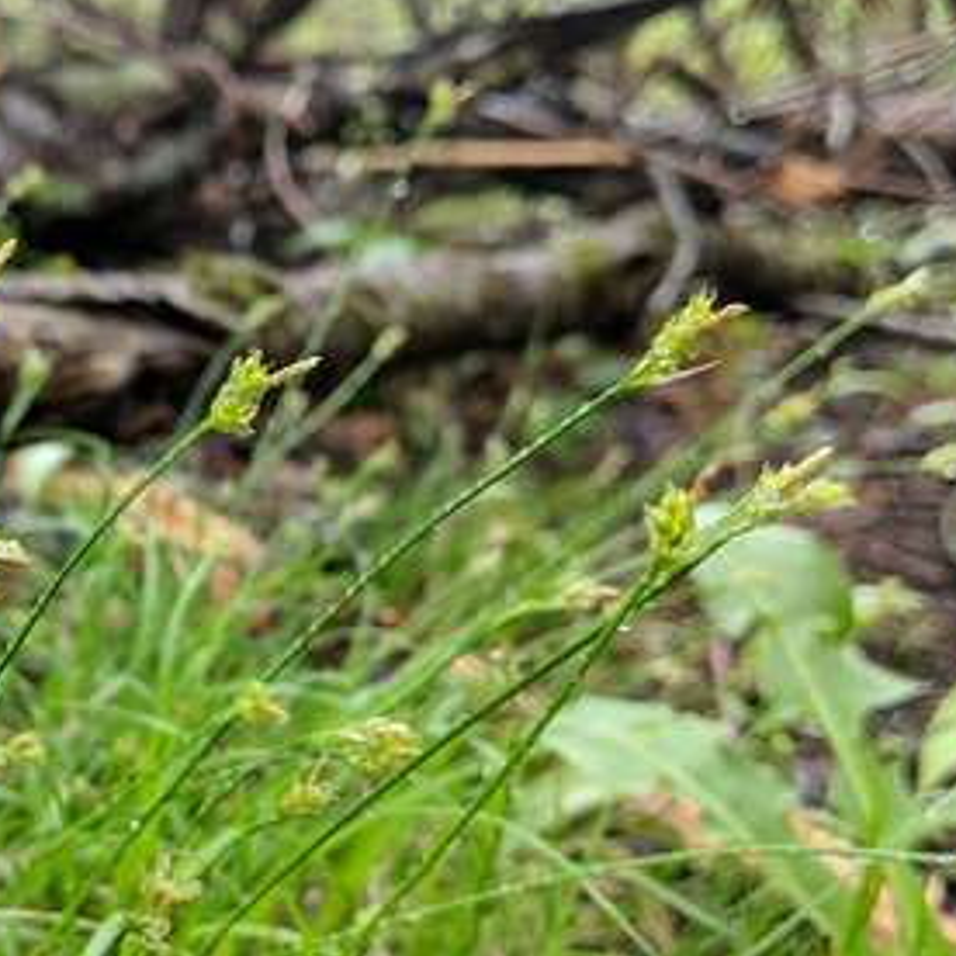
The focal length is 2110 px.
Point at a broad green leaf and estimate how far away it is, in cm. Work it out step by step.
Location: (687, 777)
Edges: (566, 711), (836, 881)
Apparent size = √((836 - 566)² + (881 - 711)²) = 319 px
True size ≈ 6.9 cm
Distance from the camera = focal length × true size / apparent size = 2110 × 6.9 / 319 = 45.6 cm
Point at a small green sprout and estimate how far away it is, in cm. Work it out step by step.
Location: (251, 393)
Edges: (209, 427), (316, 358)
Apparent size = √((316 - 209)² + (427 - 358)²) = 127 px
True size ≈ 1.7 cm
Distance from the camera = focal length × true size / apparent size = 2110 × 1.7 / 127 = 28.2 cm
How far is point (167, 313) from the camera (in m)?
0.665
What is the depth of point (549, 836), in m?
0.478
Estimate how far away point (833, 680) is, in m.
0.473
